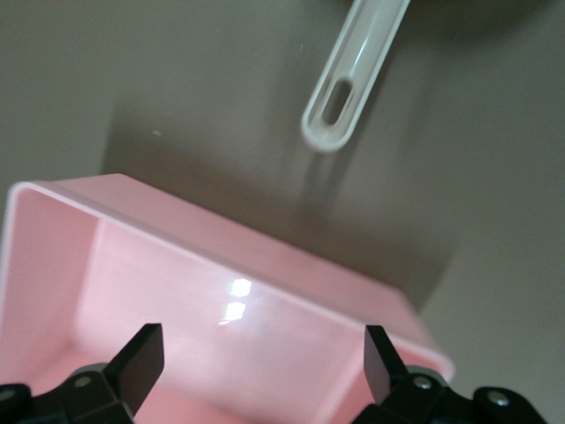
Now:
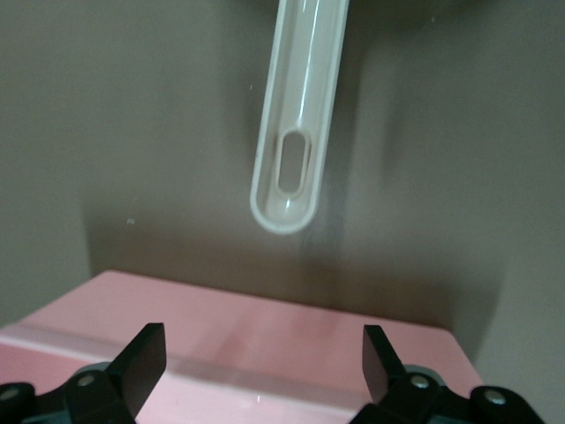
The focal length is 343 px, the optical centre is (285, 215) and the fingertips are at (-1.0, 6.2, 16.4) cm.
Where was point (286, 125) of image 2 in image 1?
[339, 74]
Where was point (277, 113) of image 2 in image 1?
[336, 62]
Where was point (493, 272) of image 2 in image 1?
[446, 248]
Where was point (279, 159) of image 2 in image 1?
[328, 96]
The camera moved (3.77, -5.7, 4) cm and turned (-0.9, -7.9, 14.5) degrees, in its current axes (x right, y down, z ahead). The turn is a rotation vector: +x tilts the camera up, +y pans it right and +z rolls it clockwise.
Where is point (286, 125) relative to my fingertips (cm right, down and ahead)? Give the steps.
In image 1: (339, 74)
Lens distortion: small
Without the rotation = (339, 74) rotated by (0.9, 7.9, -14.5) degrees = (349, 49)
Parallax in y = 49 - 125 = -76 px
Pixels from centre = 49 - 215 = -166 px
Depth = (focal length × move down - pixels from centre × move ahead) / parallax = (343 × (-5.7) - (-166) × 4) / (-76) = (-1955.1 - (-664)) / (-76) = -1291.1 / (-76) = 17.0 cm
Right of the camera = (x - centre x) × depth / focal length = (286 - 285) × 17.0 / 343 = 0.0 cm
Down from the camera = (y - centre y) × depth / focal length = (125 - 215) × 17.0 / 343 = -4.5 cm
From the fingertips = (right, down, depth) - fingertips = (0.0, -4.5, 17.0) - (-1.0, 6.2, 16.4) = (1.0, -10.7, 0.6) cm
Is that point where the fingertips would close? no
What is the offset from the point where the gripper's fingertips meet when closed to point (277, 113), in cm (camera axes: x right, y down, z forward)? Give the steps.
In image 1: (336, 62)
Lens distortion: small
Without the rotation = (336, 62) rotated by (0.9, 7.9, -14.5) degrees = (343, 38)
Parallax in y = 38 - 113 = -75 px
Pixels from centre = 38 - 215 = -177 px
Depth = (focal length × move down - pixels from centre × move ahead) / parallax = (343 × (-5.7) - (-177) × 4) / (-75) = (-1955.1 - (-708)) / (-75) = -1247.1 / (-75) = 16.6 cm
Right of the camera = (x - centre x) × depth / focal length = (277 - 285) × 16.6 / 343 = -0.4 cm
Down from the camera = (y - centre y) × depth / focal length = (113 - 215) × 16.6 / 343 = -4.9 cm
From the fingertips = (right, down, depth) - fingertips = (-0.4, -4.9, 16.6) - (-1.0, 6.2, 16.4) = (0.6, -11.1, 0.2) cm
Is that point where the fingertips would close? no
